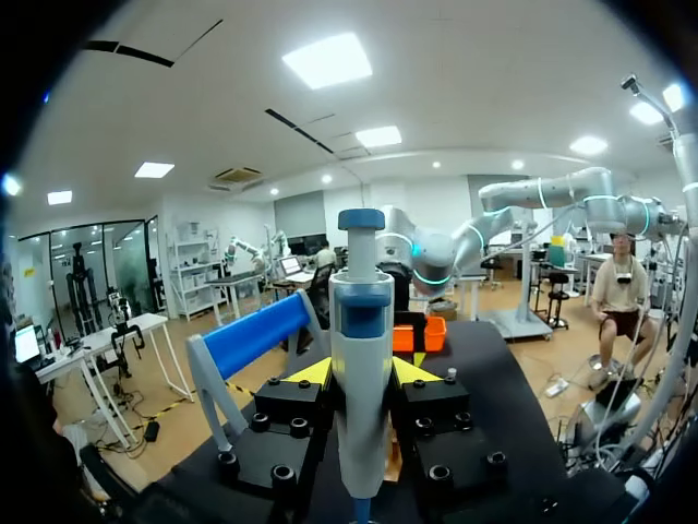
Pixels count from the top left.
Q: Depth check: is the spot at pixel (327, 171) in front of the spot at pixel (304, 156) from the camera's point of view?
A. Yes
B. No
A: B. No
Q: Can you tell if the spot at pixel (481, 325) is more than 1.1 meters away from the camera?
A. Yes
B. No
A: B. No
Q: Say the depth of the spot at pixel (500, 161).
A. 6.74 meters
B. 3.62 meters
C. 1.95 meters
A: B. 3.62 meters
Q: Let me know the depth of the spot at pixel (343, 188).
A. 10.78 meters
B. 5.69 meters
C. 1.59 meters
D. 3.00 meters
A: B. 5.69 meters
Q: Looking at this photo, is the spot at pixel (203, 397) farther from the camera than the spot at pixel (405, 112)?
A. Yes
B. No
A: B. No
